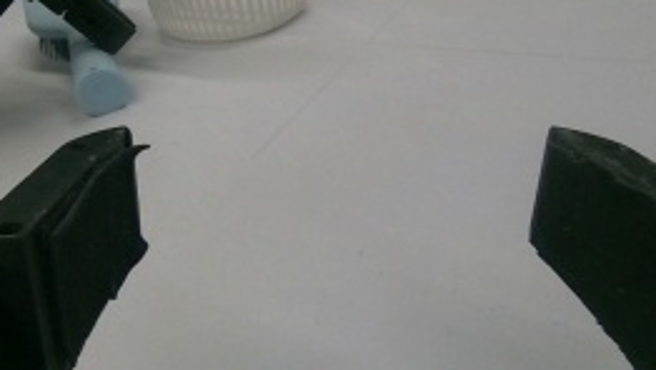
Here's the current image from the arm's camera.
sensor-to-surface at (121, 103) distance: 32.1 cm
depth to the surface at (396, 43): 34.5 cm
closest to lens, the surface at (31, 368) or the surface at (389, 268): The surface at (31, 368)
straight-line distance the surface at (396, 43) to the surface at (289, 298): 20.8 cm
the surface at (244, 271) camera distance: 20.5 cm
the surface at (289, 298) depth value: 19.2 cm
camera depth of the surface at (266, 133): 28.0 cm
